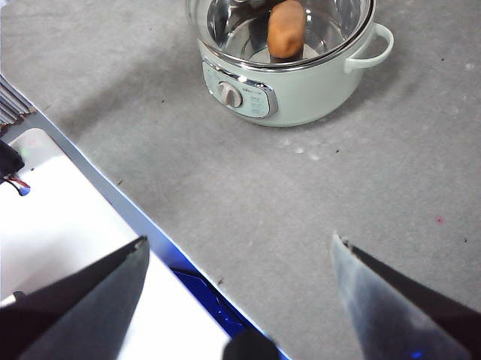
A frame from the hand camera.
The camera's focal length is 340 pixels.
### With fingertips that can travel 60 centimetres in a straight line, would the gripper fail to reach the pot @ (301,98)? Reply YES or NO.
NO

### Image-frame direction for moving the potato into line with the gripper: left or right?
left

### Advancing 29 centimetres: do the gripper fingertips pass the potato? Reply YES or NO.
NO

